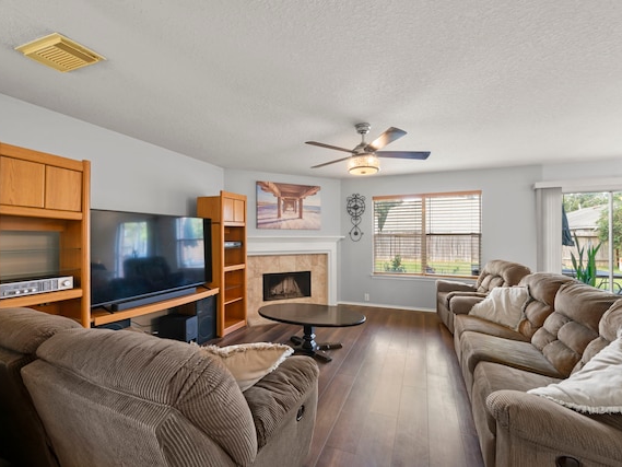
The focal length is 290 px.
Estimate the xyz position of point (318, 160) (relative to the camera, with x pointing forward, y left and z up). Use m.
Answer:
(4.13, -0.11, 1.03)

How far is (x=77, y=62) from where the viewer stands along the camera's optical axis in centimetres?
181

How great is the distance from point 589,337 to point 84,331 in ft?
8.67

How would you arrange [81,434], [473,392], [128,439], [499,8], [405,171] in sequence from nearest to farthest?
1. [128,439]
2. [81,434]
3. [499,8]
4. [473,392]
5. [405,171]

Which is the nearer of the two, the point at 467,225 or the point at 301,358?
the point at 301,358

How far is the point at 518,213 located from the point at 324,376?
3.93 meters

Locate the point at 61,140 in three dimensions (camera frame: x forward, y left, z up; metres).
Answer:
(2.65, 2.20, 0.82)

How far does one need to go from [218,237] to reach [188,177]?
919mm

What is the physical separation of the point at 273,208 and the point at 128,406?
166 inches

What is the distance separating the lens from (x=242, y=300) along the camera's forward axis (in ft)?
14.1

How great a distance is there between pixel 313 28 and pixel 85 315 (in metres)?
2.54

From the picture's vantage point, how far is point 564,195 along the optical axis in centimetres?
438

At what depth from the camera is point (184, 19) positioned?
4.82 feet

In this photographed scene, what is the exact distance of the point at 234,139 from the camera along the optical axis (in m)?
3.27

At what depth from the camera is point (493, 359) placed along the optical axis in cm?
205

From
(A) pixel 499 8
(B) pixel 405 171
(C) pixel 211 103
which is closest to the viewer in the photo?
(A) pixel 499 8

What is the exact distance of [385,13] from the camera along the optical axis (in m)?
1.40

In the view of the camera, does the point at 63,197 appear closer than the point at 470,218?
Yes

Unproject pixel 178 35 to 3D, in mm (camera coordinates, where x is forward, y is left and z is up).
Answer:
(1589, 707, 1060)

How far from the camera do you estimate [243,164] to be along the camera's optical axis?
4377 millimetres

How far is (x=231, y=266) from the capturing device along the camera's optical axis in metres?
4.07

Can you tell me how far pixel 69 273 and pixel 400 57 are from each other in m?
2.87

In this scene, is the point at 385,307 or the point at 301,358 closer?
the point at 301,358
